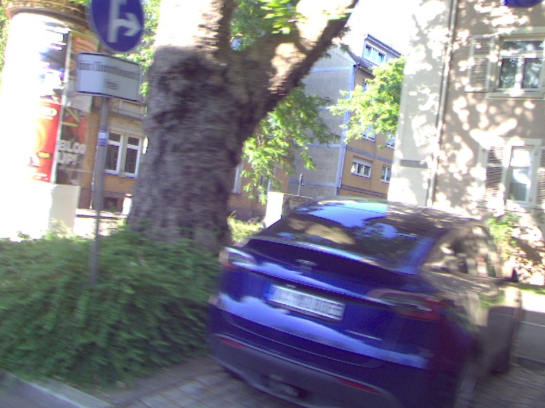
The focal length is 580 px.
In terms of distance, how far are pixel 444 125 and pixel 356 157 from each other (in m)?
26.9

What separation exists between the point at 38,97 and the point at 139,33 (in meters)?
5.05

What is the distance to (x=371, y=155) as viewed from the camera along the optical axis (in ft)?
148

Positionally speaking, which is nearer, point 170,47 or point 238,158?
point 170,47

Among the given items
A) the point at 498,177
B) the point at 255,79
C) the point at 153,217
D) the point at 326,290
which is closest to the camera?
the point at 326,290

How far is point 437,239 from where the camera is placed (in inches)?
160

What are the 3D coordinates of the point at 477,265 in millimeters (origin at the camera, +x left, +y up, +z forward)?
(-1649, -475, 4708)

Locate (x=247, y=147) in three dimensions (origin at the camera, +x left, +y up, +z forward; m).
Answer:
(0.30, 0.66, 7.10)

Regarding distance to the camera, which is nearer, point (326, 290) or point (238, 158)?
point (326, 290)

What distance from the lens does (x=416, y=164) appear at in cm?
1693

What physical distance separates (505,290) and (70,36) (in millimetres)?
7431

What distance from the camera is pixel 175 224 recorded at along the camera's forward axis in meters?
6.23

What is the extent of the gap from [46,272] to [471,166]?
44.7 ft

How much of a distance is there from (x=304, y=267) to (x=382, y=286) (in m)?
0.51

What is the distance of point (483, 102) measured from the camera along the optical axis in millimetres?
16186

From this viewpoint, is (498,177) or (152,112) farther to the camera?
(498,177)

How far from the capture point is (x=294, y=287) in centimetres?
375

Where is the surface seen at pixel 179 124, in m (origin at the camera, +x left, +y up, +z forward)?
(1.01, 0.84, 6.32)

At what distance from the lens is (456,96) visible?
54.4 ft

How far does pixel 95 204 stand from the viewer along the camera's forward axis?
87.6ft

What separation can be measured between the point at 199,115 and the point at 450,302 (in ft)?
12.2

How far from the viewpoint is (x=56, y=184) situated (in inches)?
364

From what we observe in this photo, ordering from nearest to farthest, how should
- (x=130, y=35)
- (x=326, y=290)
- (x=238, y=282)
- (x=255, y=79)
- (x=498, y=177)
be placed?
1. (x=326, y=290)
2. (x=238, y=282)
3. (x=130, y=35)
4. (x=255, y=79)
5. (x=498, y=177)
